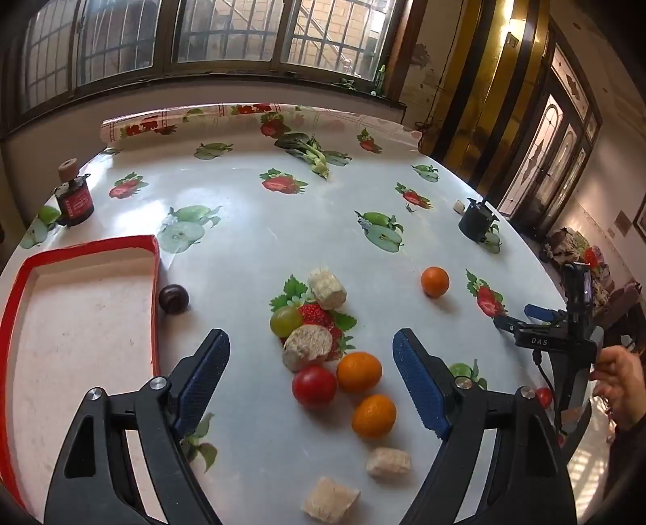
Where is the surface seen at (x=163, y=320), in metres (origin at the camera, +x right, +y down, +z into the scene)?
(-0.113, 0.043, 0.165)

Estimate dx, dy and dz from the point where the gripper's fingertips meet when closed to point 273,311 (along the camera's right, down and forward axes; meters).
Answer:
(-0.030, 0.003, 0.065)

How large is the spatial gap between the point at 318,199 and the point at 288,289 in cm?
13.0

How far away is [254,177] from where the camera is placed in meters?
0.286

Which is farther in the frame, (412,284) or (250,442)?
(412,284)

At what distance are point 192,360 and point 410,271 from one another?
0.792ft

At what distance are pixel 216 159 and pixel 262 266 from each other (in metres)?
0.178

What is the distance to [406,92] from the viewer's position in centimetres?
109.8

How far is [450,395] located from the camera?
0.212 feet

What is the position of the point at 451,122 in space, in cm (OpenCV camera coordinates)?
(85.2, -86.2, 115.0)

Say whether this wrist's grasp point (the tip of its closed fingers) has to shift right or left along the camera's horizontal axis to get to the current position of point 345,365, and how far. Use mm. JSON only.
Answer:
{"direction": "right", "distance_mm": 24}

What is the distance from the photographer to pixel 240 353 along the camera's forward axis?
0.557ft

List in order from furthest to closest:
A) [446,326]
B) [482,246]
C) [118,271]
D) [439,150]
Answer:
[439,150] > [482,246] > [446,326] > [118,271]

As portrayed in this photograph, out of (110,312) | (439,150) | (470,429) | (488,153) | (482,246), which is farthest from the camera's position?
(439,150)

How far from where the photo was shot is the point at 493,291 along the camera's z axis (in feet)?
0.959

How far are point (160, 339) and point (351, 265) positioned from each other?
0.607 ft

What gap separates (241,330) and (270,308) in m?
0.030

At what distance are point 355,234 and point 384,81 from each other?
127.4 centimetres

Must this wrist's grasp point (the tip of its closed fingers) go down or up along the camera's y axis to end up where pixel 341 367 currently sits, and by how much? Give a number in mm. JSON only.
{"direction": "down", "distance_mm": 35}

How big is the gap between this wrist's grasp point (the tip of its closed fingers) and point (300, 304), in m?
0.076

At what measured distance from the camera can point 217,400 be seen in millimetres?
145

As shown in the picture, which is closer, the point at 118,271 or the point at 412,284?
the point at 118,271

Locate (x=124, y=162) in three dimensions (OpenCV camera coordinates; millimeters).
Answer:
(-256, -140, 250)

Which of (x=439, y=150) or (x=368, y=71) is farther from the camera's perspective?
(x=439, y=150)

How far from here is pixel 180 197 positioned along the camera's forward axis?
239 mm

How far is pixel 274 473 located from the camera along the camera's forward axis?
12.4 cm

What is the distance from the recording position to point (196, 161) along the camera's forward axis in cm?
28.1
